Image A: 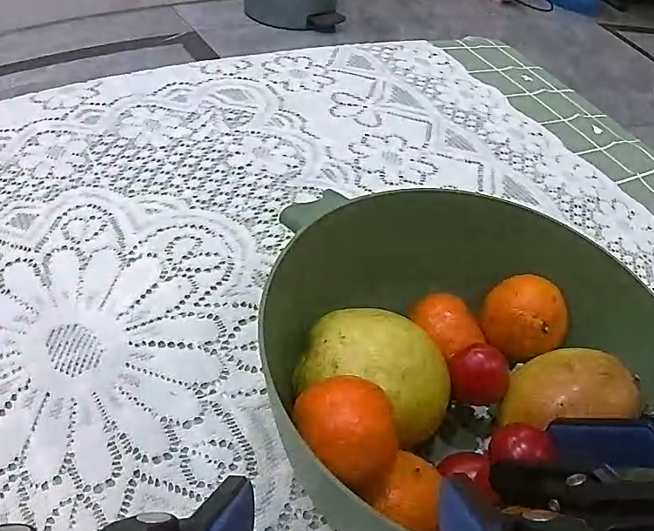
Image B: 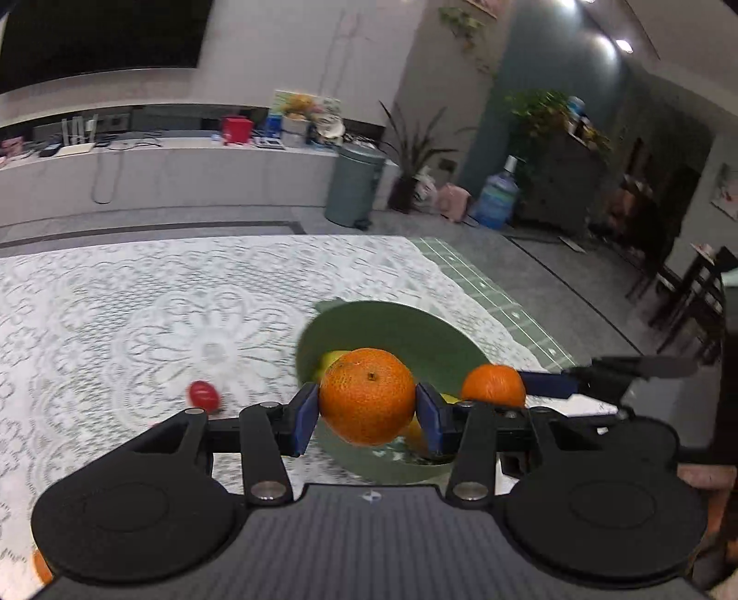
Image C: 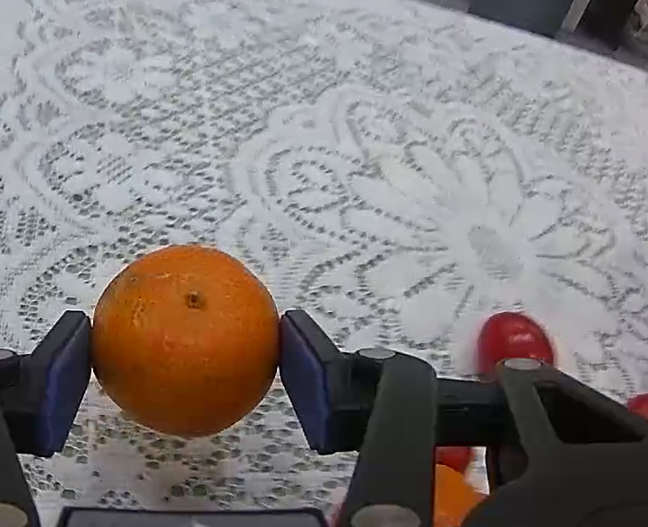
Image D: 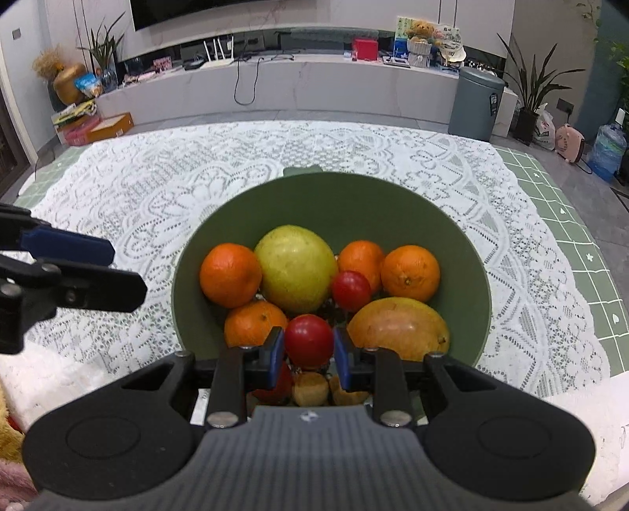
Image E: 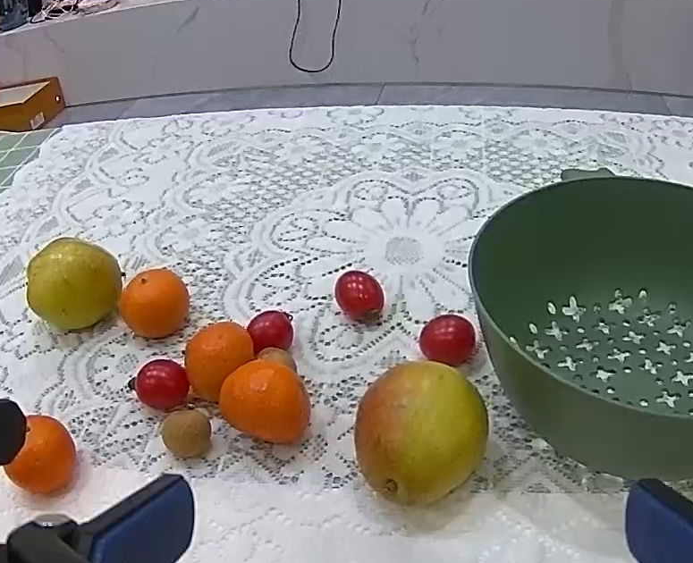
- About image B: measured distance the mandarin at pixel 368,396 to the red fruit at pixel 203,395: 212 mm.
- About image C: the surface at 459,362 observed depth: 262 mm.
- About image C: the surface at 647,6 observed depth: 1916 mm.
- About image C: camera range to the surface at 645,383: 292 mm.
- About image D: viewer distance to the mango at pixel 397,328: 167 mm.
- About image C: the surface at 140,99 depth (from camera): 303 mm.
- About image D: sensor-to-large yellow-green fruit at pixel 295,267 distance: 207 mm.
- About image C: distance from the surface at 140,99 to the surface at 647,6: 2129 mm.
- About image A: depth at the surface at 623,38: 2204 mm.
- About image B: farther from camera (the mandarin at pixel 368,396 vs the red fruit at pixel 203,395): The red fruit.
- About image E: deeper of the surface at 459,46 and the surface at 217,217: The surface at 459,46.
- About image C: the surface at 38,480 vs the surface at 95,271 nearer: The surface at 38,480.
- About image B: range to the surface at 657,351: 1732 mm.
